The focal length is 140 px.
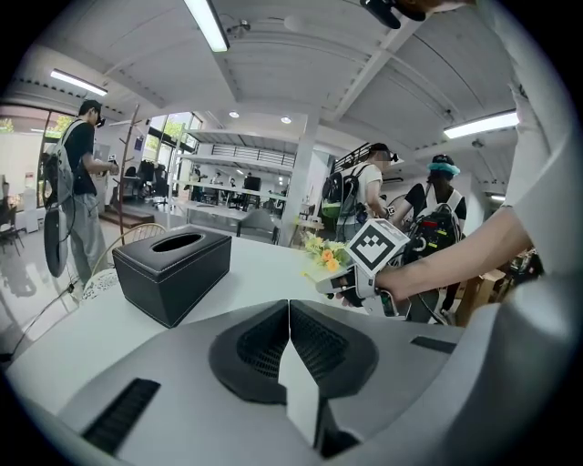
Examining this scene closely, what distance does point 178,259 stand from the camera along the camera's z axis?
0.522ft

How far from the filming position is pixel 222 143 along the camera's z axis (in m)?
2.109

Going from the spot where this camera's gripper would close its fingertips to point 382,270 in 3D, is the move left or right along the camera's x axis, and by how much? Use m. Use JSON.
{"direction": "right", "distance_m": 0.139}

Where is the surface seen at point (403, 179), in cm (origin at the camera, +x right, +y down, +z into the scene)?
(363.0, -175.5, 353.5)

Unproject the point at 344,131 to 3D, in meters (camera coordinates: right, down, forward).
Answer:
(1.041, -1.970, 2.176)

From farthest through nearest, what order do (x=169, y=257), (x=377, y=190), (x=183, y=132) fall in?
(x=183, y=132) → (x=377, y=190) → (x=169, y=257)

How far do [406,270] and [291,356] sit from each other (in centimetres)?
21.8

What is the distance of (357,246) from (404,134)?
335.7 centimetres

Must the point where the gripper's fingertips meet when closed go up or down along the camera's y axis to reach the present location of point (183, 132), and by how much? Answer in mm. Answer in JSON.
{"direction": "up", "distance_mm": 1670}

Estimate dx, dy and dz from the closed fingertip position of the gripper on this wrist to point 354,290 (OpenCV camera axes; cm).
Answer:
(10.8, 4.9, 11.4)

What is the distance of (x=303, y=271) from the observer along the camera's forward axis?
1.384ft

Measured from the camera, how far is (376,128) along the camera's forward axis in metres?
2.076

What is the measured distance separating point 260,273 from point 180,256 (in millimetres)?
219

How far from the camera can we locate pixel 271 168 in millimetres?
1994

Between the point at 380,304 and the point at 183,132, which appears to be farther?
the point at 183,132

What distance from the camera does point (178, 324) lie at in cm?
14.8

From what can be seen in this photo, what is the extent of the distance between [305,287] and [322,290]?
0.253ft

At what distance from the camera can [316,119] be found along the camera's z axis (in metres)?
2.017

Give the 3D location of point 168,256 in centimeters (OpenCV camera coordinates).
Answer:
(-17.7, 3.2, 15.9)

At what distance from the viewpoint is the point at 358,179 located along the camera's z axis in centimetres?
103.2

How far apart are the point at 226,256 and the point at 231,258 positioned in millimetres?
111

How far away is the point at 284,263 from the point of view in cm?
45.3

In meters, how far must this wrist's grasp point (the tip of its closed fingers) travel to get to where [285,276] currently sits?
0.274

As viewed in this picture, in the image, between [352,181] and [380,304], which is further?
[352,181]

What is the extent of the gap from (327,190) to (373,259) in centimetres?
114.1

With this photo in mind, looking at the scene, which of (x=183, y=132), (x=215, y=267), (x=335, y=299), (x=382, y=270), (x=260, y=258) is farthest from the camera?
(x=183, y=132)

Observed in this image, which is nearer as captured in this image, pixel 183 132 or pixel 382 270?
pixel 382 270
